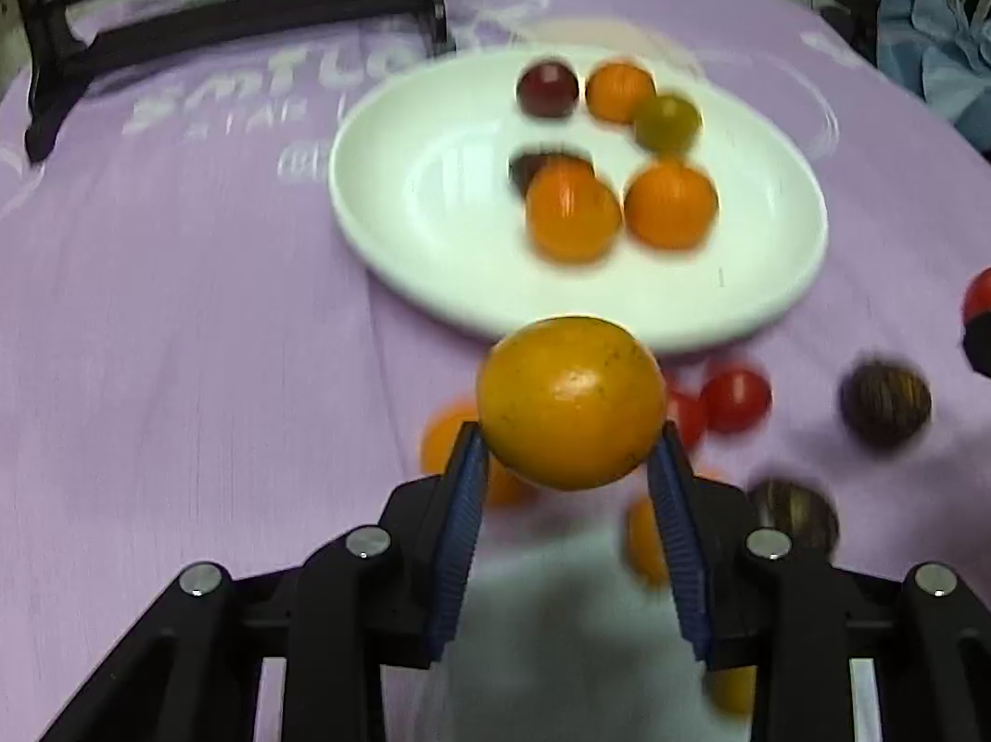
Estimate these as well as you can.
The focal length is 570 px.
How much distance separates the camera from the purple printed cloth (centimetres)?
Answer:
19 cm
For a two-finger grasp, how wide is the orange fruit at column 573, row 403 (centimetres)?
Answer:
4 cm
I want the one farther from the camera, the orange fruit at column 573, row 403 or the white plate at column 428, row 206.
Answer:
the white plate
